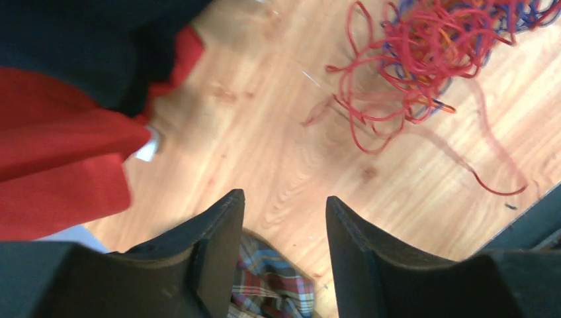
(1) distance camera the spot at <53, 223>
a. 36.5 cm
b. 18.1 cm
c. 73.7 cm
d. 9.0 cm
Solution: b.
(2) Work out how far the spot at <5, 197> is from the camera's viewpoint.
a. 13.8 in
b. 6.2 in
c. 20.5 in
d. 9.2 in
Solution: b.
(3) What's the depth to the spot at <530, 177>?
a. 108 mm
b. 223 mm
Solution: b.
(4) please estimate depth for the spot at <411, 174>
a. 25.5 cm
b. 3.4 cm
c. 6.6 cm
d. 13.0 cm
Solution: a.
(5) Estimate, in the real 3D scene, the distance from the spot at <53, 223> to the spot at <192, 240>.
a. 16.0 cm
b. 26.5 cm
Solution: a.
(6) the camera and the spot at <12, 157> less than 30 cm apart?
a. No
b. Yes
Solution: b.
